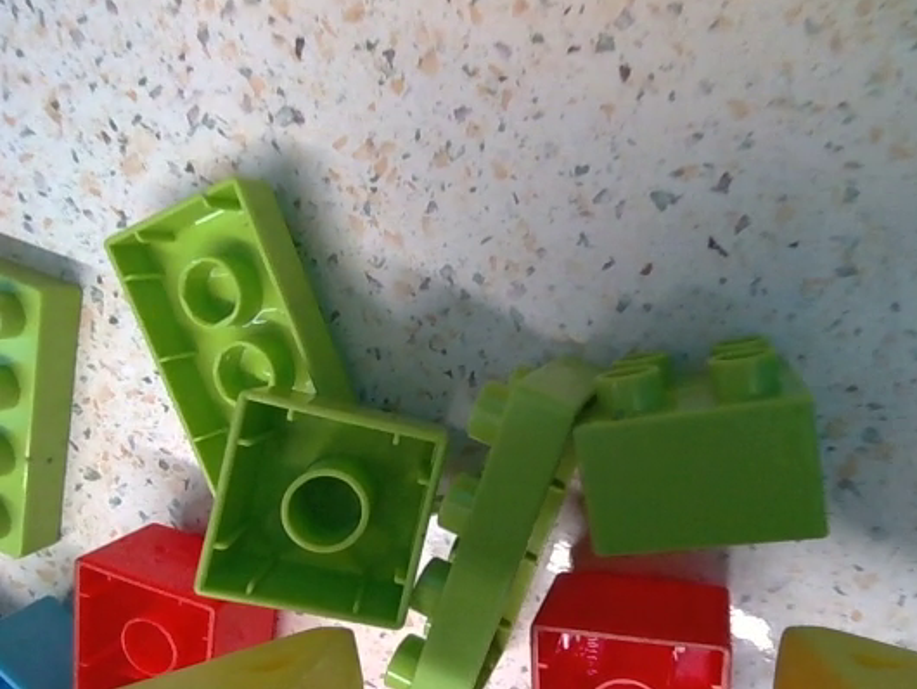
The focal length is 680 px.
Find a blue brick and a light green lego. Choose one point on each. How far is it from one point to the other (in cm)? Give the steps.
Blue brick: at (37, 636), depth ≈ 15.0 cm
Light green lego: at (40, 305), depth ≈ 13.5 cm
Offset in the image plane ≈ 7.3 cm
Depth offset = 15.0 − 13.5 = 1.5 cm
Straight-line distance = √(offset in the image plane² + depth offset²) = √(7.3² + 1.5²) = 7.5 cm
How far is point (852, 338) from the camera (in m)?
0.11
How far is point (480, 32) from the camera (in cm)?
11.4
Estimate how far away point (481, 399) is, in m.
0.11
